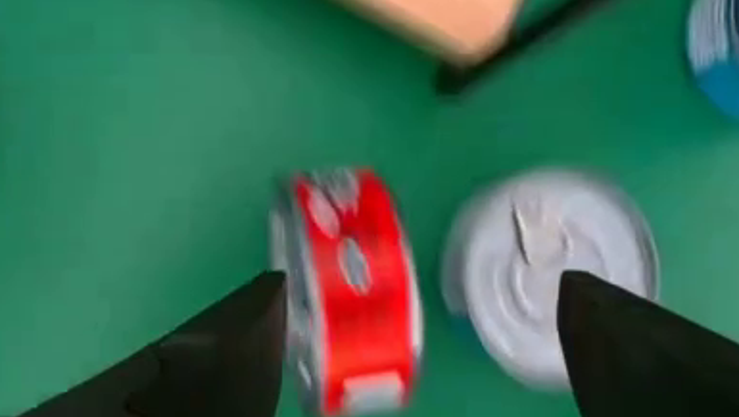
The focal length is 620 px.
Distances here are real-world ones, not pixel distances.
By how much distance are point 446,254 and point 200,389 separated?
209mm

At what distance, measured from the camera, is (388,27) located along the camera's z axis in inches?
10.81

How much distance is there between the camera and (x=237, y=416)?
0.08 metres

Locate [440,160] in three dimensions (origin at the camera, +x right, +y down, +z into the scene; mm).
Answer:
(31, -22, 279)

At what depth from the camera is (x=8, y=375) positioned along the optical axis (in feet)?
0.77

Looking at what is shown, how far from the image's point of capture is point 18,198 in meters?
0.23

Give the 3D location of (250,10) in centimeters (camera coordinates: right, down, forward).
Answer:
(-5.1, -8.4, 25.9)

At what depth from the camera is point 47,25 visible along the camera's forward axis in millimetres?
237

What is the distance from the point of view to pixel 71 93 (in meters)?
0.24

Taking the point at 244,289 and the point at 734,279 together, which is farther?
the point at 734,279

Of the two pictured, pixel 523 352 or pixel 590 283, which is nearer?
pixel 590 283

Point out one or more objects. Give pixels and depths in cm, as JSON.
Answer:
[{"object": "red tin", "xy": [348, 291], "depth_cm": 18.2}]

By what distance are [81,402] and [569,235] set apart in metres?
0.23

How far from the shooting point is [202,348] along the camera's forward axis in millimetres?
78

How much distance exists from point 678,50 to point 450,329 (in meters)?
0.18

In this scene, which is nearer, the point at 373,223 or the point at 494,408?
the point at 373,223

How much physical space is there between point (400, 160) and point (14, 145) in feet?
0.51

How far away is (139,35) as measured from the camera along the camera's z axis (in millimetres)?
247
